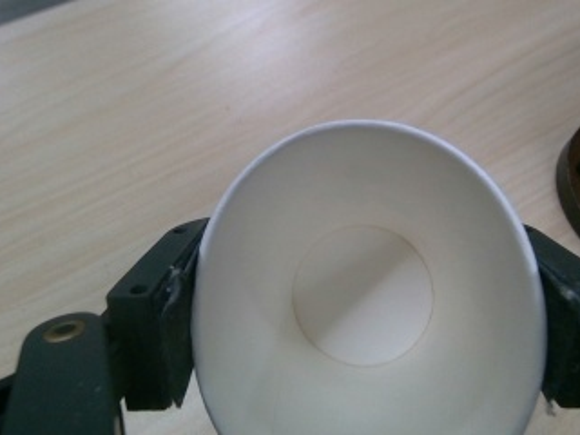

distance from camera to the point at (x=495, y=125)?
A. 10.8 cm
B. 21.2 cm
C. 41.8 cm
B.
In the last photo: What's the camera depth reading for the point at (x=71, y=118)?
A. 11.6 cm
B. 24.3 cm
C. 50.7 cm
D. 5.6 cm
B.
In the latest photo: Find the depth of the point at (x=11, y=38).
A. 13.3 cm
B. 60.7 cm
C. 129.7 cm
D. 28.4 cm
D.
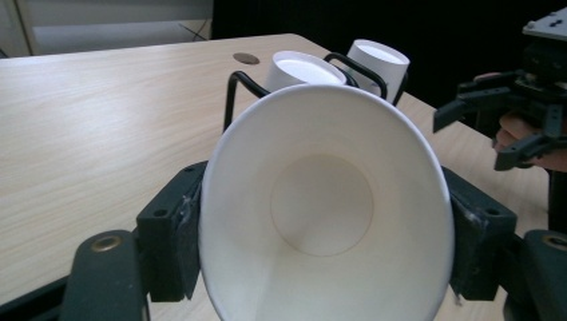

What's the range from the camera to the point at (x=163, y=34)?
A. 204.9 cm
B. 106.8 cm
A.
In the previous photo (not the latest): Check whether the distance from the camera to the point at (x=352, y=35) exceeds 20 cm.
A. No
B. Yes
B.
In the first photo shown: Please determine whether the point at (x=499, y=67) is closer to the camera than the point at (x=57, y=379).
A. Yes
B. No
B.
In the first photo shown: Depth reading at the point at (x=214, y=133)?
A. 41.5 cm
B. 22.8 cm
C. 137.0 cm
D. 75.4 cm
B.
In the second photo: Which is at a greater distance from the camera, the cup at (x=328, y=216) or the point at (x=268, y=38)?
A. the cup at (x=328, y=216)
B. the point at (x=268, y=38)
B.
